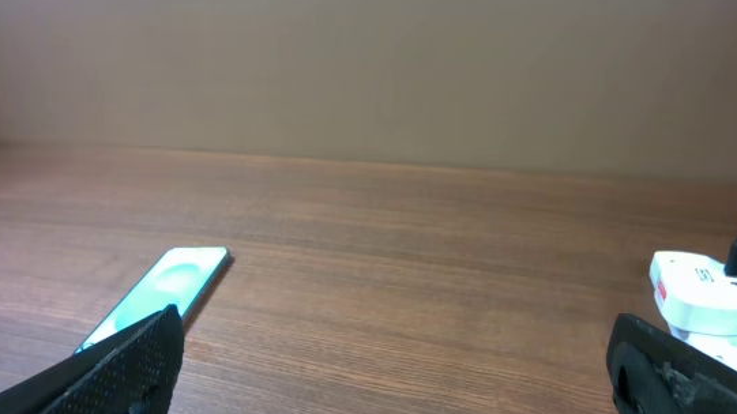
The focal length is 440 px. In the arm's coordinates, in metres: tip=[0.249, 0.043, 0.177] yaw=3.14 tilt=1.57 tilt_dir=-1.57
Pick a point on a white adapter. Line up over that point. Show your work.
White adapter: pixel (717, 304)
Spot straight below the gripper: below the picture
Offset right in the picture ~ 0.208 m
Offset up in the picture ~ 0.157 m
Picture right, in the arm's axes = (cos(yaw), sin(yaw)) = (cos(3.14), sin(3.14)) = (-1.000, 0.002)
Picture up, in the arm's axes = (-sin(yaw), cos(yaw)) = (-0.002, -1.000)
Move = offset right * picture right + offset up * picture up = 0.208 * (-1.000, 0.002) + 0.157 * (-0.002, -1.000) = (-0.208, -0.157) m
New position = tip + move = (0.249, 0.043) + (-0.208, -0.157) = (0.041, -0.114) m
Distance to move = sqrt((-0.208)**2 + (-0.157)**2) = 0.261 m
Lined up to begin with (within 0.02 m)? 0.261 >= 0.02, so no
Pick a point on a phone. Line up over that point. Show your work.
Phone: pixel (180, 277)
Spot straight below the gripper: below the picture
Offset right in the picture ~ -0.210 m
Offset up in the picture ~ 0.262 m
Picture right, in the arm's axes = (cos(yaw), sin(yaw)) = (cos(3.14), sin(3.14)) = (-1.000, 0.002)
Picture up, in the arm's axes = (-sin(yaw), cos(yaw)) = (-0.002, -1.000)
Move = offset right * picture right + offset up * picture up = -0.210 * (-1.000, 0.002) + 0.262 * (-0.002, -1.000) = (0.209, -0.262) m
New position = tip + move = (0.249, 0.043) + (0.209, -0.262) = (0.458, -0.219) m
Distance to move = sqrt(0.209**2 + (-0.262)**2) = 0.335 m
Lined up to begin with (within 0.02 m)? 0.335 >= 0.02, so no
